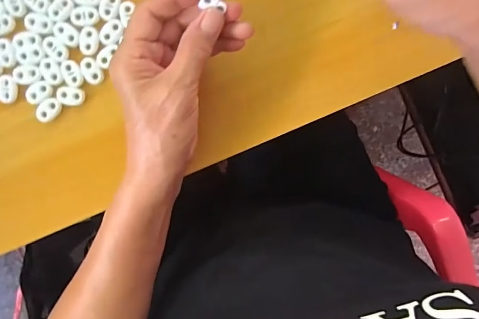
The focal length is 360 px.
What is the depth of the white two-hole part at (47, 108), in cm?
30.1
